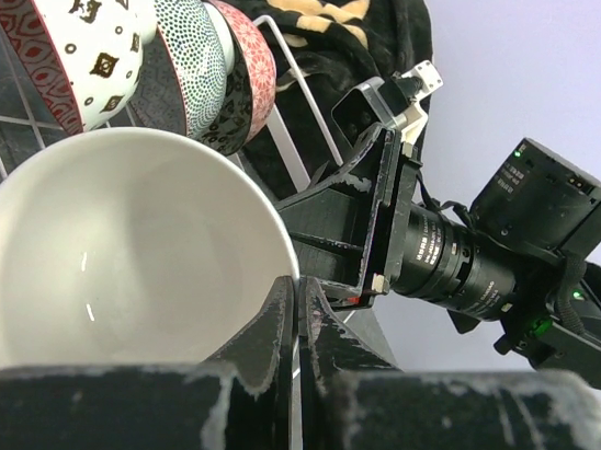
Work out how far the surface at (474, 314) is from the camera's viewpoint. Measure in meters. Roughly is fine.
The surface at (474, 314) sits about 0.27 meters away.
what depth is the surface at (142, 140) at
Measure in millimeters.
144 millimeters from the camera.
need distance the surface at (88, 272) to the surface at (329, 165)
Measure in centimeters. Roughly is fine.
Around 17 centimeters, point to point.
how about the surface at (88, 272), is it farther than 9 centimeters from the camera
Yes
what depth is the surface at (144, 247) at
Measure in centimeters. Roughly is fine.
Depth: 17 centimeters.
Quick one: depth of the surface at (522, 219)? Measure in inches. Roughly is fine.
Roughly 10 inches from the viewpoint.
